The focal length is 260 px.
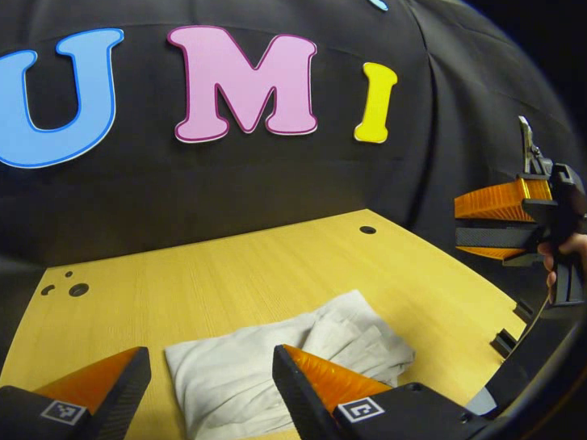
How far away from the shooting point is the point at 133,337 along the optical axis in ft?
1.255

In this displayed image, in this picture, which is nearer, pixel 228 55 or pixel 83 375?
pixel 83 375

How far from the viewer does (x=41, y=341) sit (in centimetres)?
28.5

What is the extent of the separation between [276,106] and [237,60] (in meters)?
0.127

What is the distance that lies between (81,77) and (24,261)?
1.753 feet

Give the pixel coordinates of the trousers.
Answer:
[250,370]

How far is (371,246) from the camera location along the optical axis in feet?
2.548

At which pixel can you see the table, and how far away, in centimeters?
(218,279), 58.4 centimeters

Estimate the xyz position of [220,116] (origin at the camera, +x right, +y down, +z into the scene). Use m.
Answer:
(-0.120, -0.219, 0.430)

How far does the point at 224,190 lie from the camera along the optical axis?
543 millimetres

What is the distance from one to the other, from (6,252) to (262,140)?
2.251 feet

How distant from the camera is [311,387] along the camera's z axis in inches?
3.59

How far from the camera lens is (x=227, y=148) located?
481 millimetres

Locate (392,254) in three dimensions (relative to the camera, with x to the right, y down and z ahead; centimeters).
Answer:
(30.7, 11.0, 74.5)

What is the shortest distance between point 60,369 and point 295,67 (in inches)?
31.48

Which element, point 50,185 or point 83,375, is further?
point 50,185

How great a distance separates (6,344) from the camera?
10.96 inches

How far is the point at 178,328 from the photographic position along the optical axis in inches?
16.88

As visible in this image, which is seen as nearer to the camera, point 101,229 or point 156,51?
point 156,51
